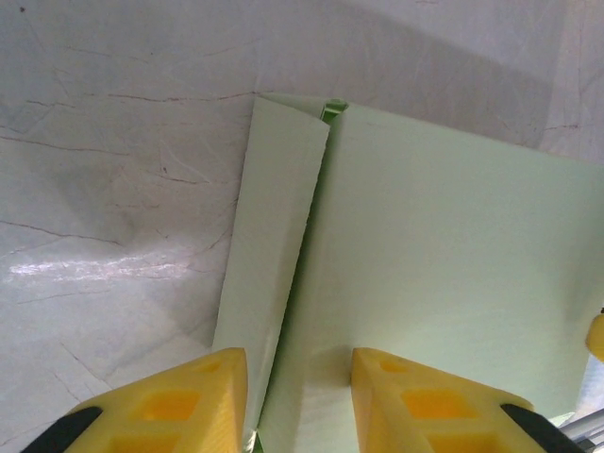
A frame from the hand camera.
Query: What's the straight distance from the surface at (416, 201) over to the pale green paper box @ (444, 264)?
Result: 0.9 in
Query: the depth at the pale green paper box @ (444, 264)?
Result: 4.1 in
Query: please estimate depth for the surface at (343, 430)
Result: 4.0 in
Query: Check: the surface at (199, 385) nearer than 1 in to camera? Reply YES or NO.
Result: NO
Query: Distance from the surface at (290, 52) to the surface at (487, 55)?
Result: 3.2 in
Query: What is the depth value of the surface at (231, 125)?
Result: 4.3 in
Query: The surface at (416, 201) closer than 2 in to the lens? Reply YES or NO.
Result: NO
Query: closer to camera: the surface at (487, 55) or the surface at (290, 52)?
Result: the surface at (290, 52)
